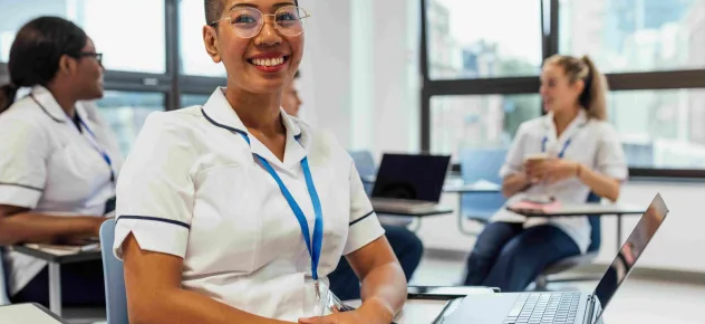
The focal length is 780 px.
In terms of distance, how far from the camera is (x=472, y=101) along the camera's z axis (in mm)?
5989

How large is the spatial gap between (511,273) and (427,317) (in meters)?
1.84

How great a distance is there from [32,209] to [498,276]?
1797 millimetres

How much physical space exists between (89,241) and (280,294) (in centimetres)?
114

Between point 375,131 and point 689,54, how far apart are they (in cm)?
225

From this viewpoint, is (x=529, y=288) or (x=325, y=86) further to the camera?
(x=325, y=86)

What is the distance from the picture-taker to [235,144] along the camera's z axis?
54.0 inches

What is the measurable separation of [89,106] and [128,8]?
2137 millimetres

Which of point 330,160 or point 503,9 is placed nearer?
point 330,160

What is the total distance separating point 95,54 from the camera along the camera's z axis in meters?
2.72

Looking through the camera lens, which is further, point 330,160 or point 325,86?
point 325,86

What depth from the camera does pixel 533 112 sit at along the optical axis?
225 inches

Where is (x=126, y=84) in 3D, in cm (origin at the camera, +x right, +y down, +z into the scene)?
(-137, -47, 477)

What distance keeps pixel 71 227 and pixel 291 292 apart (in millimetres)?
1176

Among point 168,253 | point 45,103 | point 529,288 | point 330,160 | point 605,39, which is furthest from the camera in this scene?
point 605,39

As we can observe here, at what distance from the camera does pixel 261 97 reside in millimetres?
1452

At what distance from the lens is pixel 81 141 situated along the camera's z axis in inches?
101

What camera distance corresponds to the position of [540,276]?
3338 mm

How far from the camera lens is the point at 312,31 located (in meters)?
5.54

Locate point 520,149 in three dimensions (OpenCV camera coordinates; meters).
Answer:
(0.81, -0.06, 3.79)

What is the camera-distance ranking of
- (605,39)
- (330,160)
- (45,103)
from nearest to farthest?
1. (330,160)
2. (45,103)
3. (605,39)

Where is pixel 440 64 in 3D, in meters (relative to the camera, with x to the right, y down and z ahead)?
(0.67, -0.75, 6.05)

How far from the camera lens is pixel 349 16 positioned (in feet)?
19.1
